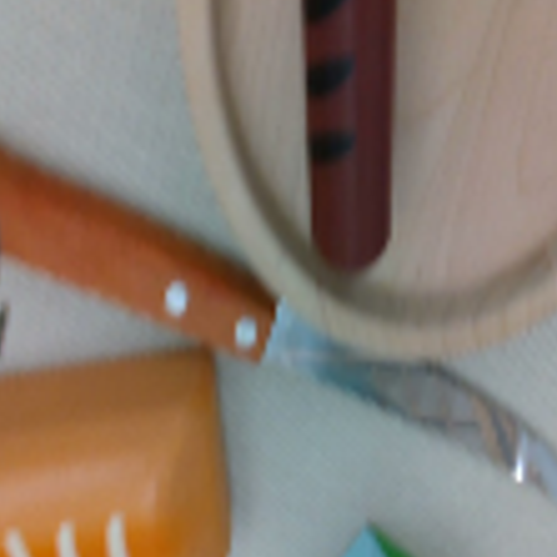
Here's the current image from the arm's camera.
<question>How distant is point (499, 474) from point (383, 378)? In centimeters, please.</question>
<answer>roughly 5cm</answer>
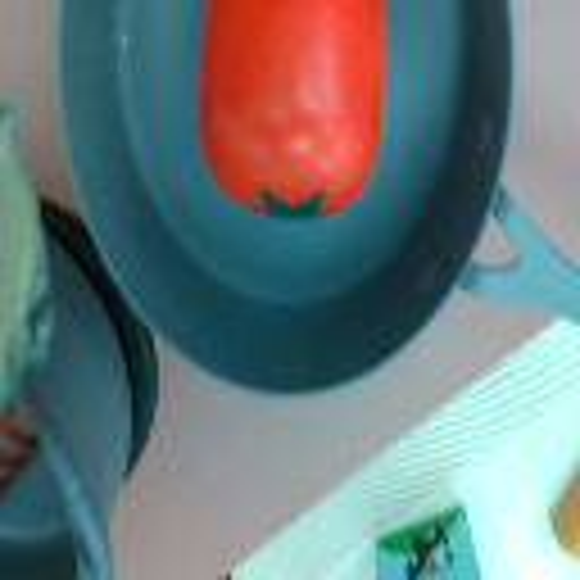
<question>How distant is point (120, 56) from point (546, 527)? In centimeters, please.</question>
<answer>roughly 31cm</answer>
